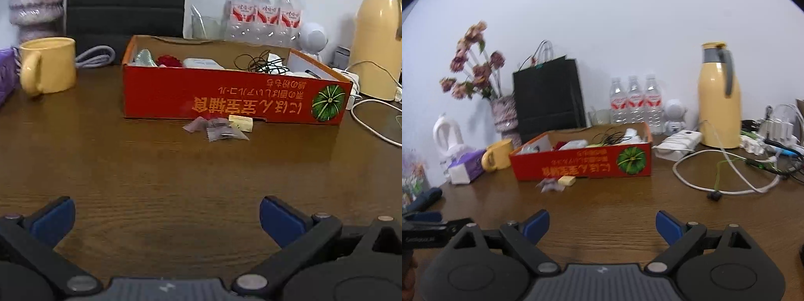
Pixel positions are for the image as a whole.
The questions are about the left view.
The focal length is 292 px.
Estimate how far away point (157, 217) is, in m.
0.222
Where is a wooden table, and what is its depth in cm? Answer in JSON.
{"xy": [131, 178], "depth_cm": 26.5}
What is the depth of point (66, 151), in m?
0.297
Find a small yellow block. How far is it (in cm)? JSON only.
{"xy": [241, 123], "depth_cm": 35.5}
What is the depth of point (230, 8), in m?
0.630
